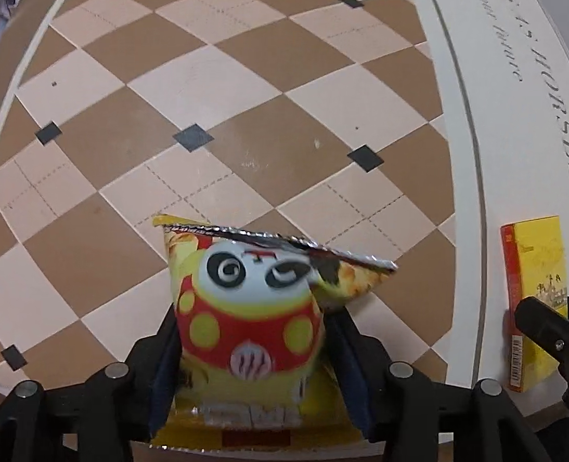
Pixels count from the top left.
- Please compute the straight-line distance between the table at x=199, y=91 and the surface at x=13, y=180. [m]
- Approx. 0.112 meters.
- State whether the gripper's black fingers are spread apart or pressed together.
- Spread apart
- How far off is the surface at x=473, y=235 from the surface at x=286, y=274? [m]
- Approx. 0.122 meters.
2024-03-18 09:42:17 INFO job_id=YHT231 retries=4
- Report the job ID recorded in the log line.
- YHT231
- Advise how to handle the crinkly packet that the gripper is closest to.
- Grip it gently so the soft packaging isn't crushed or torn.
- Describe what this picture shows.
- A black gripper reaches around a shiny red and yellow packet on a surface with a brown and cream diamond pattern, with another red and yellow item off to the right.
- From where this photo was taken, how far away is the surface at x=179, y=259? [m]
- Approx. 0.099 meters.
- distance camera the table at x=199, y=91
[m]
- Approx. 0.145 meters.
